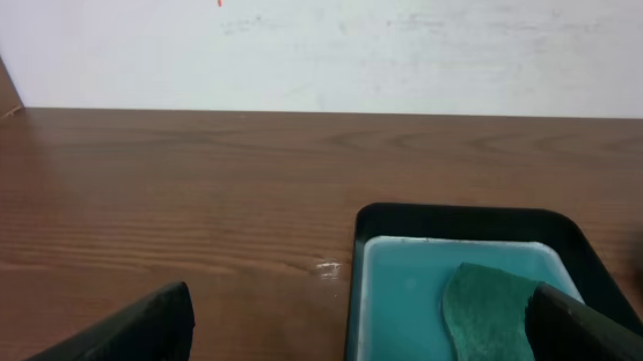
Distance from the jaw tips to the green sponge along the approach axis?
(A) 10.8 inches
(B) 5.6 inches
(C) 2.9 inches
B
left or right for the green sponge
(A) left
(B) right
B
